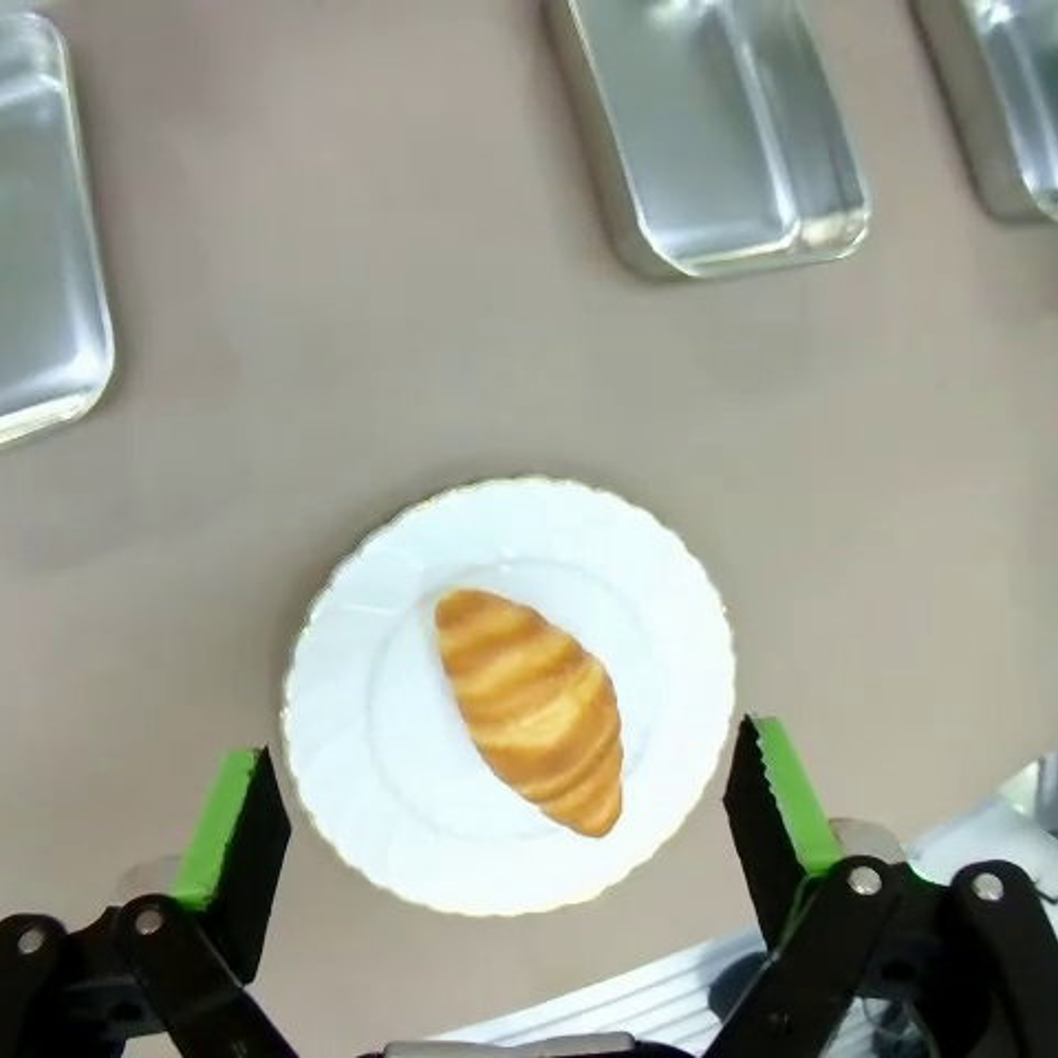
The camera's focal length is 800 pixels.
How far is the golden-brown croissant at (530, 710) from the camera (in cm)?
36.3
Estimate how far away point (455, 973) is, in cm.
40.5
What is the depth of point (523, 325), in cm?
35.8
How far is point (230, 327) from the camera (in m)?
0.337
